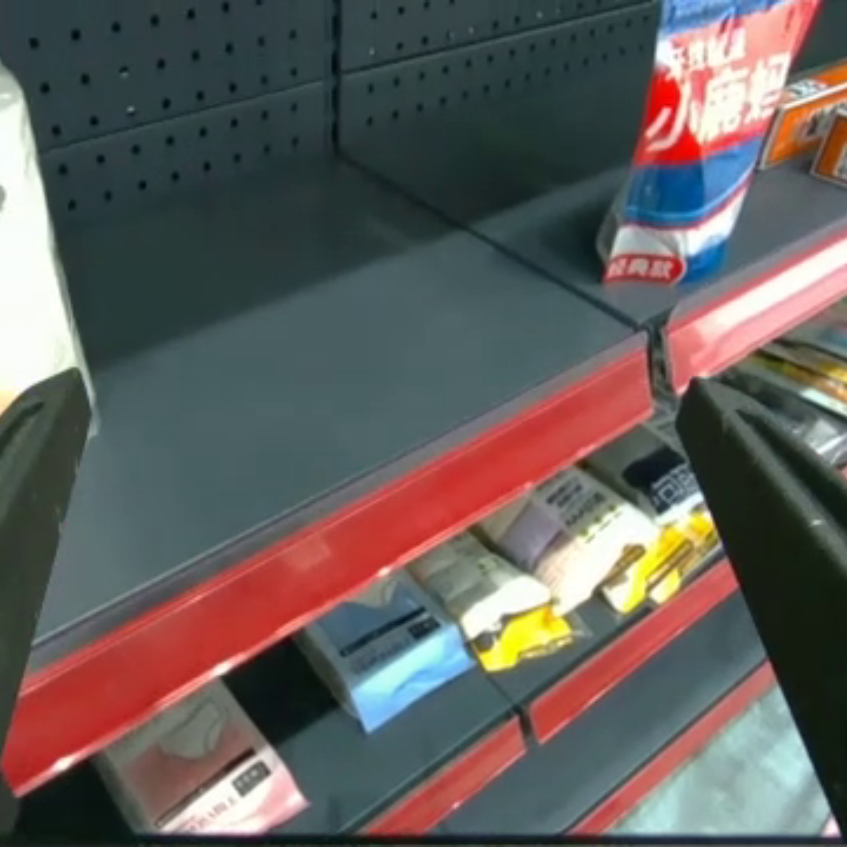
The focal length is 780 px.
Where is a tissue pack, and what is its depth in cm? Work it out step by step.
Location: (387, 650)
Opposite edges: (328, 685), (442, 612)
Apparent span = sqrt((442 - 328)**2 + (685 - 612)**2) = 135 px
Physical span ~ 12.5 cm
Depth = focal length * physical span / apparent span = 780 * 12.5 / 135 = 72.2 cm
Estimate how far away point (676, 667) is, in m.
1.129
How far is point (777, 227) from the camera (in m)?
0.485
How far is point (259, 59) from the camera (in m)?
0.544
